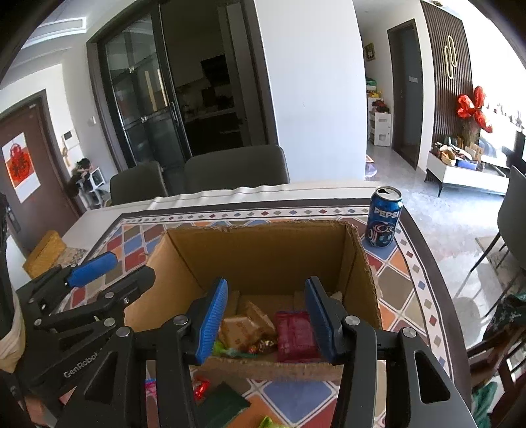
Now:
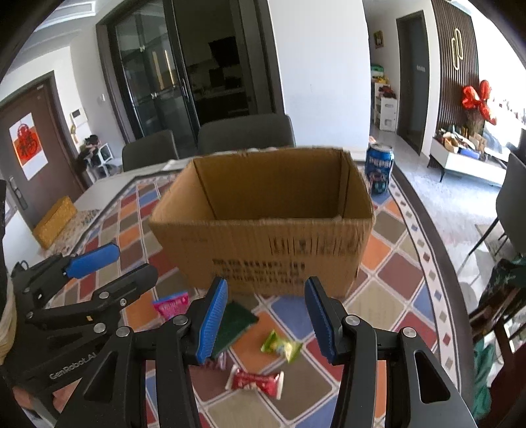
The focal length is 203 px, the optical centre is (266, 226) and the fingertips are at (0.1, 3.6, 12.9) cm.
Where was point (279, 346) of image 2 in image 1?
out of view
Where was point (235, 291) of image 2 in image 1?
[225, 374]
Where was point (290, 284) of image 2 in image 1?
[282, 366]
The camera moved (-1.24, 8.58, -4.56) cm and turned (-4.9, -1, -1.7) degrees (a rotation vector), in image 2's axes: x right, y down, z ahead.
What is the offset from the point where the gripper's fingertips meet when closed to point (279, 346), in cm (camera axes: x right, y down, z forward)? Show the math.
Same point in image 1: out of view, so can't triangulate
Depth by eye ≈ 20.9 cm
Right of the camera ≈ 1.6 cm
Down from the camera ≈ 14.0 cm
Offset = (right, down, depth) - fingertips = (1.6, 14.0, 20.9) - (0.1, 3.6, 12.9) = (1.5, 10.4, 8.0) cm
Between the fingers? no
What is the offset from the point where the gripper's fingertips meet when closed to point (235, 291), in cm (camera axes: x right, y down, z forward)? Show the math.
Same point in image 1: (225, 374)
Lens distortion: too large to triangulate
Depth by eye ≈ 28.1 cm
Right of the camera ≈ -4.4 cm
Down from the camera ≈ 9.4 cm
Offset = (right, down, depth) - fingertips = (-4.4, 9.4, 28.1) - (0.1, 3.6, 12.9) = (-4.5, 5.8, 15.2) cm
Between the fingers? no
